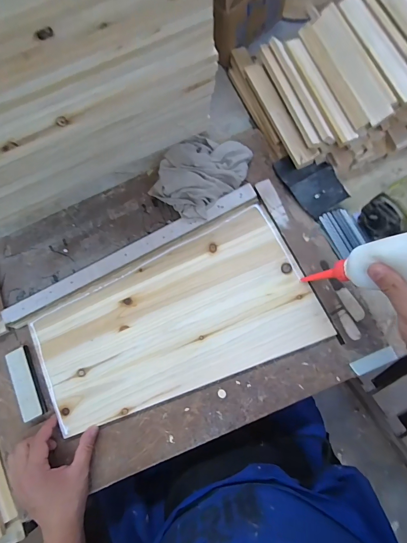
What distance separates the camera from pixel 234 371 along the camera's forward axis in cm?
42.3

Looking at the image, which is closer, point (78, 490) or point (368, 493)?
point (78, 490)

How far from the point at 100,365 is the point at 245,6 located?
2.023 ft

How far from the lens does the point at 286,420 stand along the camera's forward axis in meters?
0.48

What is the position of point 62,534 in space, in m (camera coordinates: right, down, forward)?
(-0.181, 0.337, 0.313)

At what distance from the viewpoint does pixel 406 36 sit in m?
0.49

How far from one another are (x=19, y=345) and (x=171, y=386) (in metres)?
0.26

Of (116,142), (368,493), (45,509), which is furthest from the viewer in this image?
(116,142)

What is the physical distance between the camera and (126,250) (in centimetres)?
48.6

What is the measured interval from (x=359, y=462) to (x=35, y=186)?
4.268 feet

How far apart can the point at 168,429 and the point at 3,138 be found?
45.3cm

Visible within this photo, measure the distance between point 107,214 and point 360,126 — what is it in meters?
0.41

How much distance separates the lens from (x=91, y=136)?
0.47m

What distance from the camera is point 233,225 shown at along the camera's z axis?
1.629 ft

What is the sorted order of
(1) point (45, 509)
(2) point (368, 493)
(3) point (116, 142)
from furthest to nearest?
(3) point (116, 142), (2) point (368, 493), (1) point (45, 509)

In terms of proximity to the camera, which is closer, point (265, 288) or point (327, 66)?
point (265, 288)

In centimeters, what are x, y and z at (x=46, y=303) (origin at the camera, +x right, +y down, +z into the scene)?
(-25.5, 5.5, 45.1)

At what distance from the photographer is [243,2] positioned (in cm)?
53.8

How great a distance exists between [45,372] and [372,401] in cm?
100.0

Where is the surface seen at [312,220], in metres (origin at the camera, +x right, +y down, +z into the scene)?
(0.171, -0.075, 0.504)

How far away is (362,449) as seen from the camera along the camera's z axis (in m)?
1.02

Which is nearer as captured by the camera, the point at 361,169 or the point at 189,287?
the point at 189,287

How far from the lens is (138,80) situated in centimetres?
42.3
